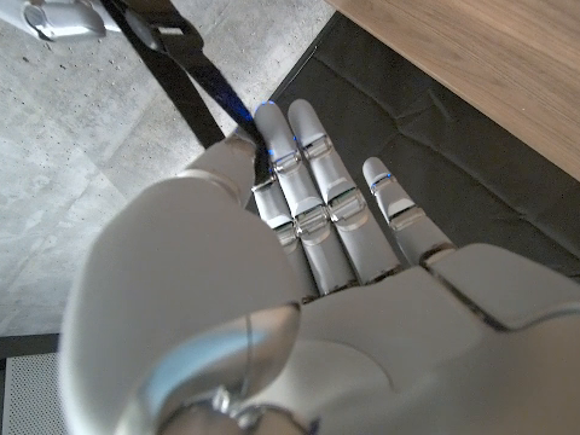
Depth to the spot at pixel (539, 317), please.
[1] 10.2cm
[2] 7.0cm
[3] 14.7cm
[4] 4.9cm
4
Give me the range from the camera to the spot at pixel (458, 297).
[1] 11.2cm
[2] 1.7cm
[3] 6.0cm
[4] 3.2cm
3
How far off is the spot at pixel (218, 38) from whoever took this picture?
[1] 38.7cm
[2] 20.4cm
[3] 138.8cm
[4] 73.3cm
4
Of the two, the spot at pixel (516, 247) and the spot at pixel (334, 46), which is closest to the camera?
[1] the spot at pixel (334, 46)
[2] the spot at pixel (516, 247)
2
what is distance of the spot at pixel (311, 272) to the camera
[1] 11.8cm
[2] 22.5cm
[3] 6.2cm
1
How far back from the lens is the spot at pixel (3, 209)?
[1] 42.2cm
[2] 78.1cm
2
